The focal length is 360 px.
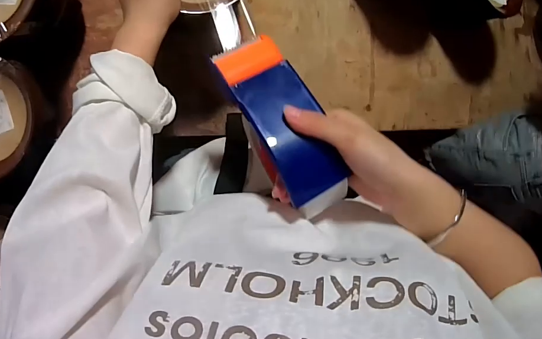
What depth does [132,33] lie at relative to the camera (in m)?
0.319

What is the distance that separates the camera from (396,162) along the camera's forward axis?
26.8 centimetres

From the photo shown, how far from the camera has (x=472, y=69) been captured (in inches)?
27.95

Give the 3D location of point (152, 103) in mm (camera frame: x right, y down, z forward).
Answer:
(-105, -58, 307)

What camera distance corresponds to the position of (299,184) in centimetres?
29.0

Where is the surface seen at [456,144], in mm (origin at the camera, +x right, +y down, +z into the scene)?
(414, -43, 728)

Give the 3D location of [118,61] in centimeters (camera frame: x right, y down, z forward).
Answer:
(-13.2, -9.3, 28.7)

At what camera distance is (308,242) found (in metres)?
0.292

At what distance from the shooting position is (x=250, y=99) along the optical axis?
29.2cm

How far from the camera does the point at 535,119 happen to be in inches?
23.40

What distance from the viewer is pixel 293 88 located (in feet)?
0.970

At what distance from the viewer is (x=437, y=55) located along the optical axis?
68.2 centimetres
